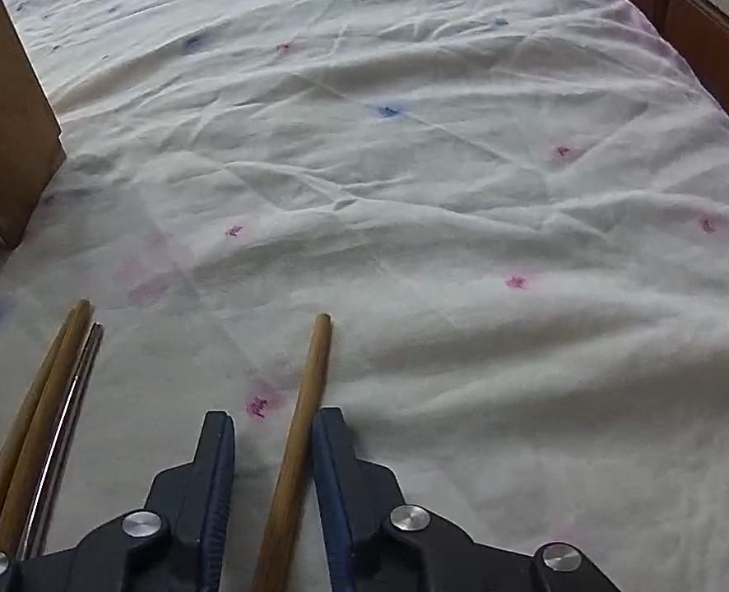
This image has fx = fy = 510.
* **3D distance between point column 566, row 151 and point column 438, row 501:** 0.136m
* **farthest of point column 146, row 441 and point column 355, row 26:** Point column 355, row 26
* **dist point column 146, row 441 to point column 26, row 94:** 0.153m
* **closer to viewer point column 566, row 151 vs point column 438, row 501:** Point column 438, row 501
